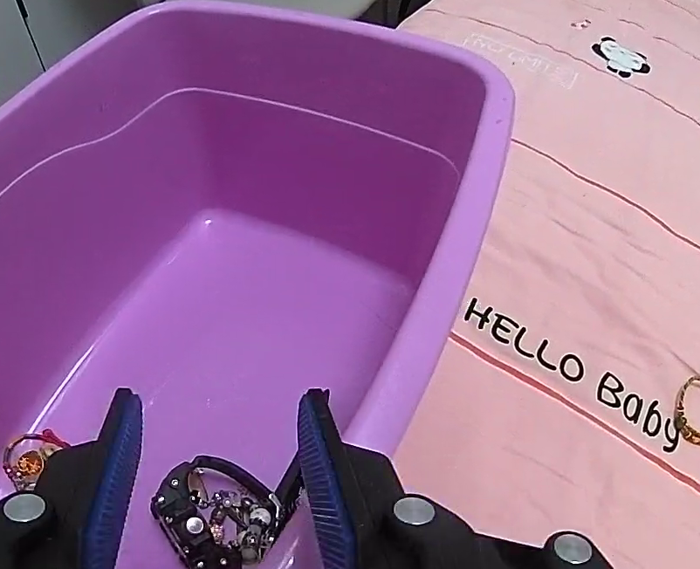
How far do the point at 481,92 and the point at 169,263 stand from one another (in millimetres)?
273

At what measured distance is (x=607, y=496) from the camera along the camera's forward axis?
31.2 cm

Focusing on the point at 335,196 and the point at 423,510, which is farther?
the point at 335,196

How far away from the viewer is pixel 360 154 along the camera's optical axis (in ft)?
1.139

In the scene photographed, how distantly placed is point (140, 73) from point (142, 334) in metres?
0.188

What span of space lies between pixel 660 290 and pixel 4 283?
50.4 cm

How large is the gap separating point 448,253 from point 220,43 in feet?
0.769

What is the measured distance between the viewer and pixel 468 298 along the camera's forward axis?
1.327 ft

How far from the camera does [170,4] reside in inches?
12.38

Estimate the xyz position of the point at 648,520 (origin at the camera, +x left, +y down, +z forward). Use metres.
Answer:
(-0.213, 0.154, 0.301)

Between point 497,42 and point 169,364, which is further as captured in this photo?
point 497,42

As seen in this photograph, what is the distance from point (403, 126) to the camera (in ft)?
1.046

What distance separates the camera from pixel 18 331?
29.2 centimetres

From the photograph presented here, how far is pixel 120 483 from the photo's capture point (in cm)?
9.0

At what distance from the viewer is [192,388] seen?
1.139 ft

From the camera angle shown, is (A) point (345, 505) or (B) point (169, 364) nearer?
(A) point (345, 505)

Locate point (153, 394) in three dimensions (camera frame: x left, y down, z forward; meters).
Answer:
(0.132, 0.075, 0.342)
